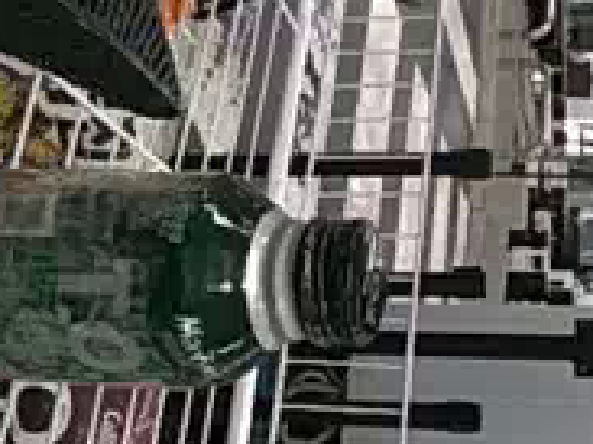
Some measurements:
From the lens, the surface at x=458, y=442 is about 1941 mm away.
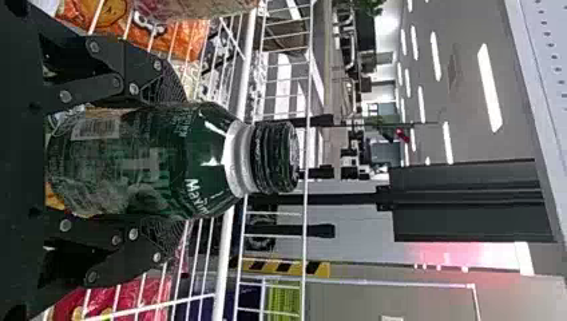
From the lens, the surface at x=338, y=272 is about 1859 mm away.
